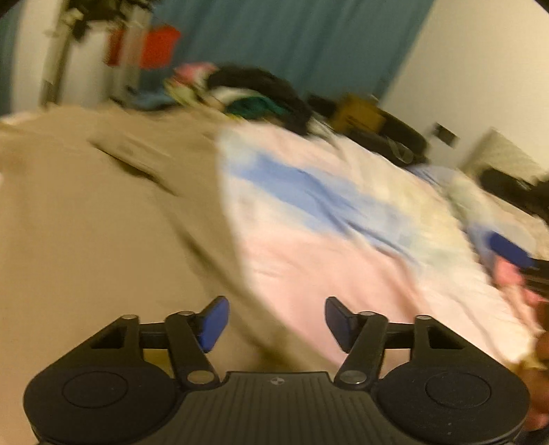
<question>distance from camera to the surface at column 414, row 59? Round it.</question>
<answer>About 1.52 meters.</answer>
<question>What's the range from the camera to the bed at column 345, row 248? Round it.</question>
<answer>0.39 meters, roughly.</answer>
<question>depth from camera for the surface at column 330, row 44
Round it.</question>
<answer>Close to 1.42 meters.</answer>
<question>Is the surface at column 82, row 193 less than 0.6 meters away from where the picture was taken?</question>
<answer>Yes</answer>
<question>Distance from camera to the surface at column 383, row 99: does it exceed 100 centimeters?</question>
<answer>Yes</answer>
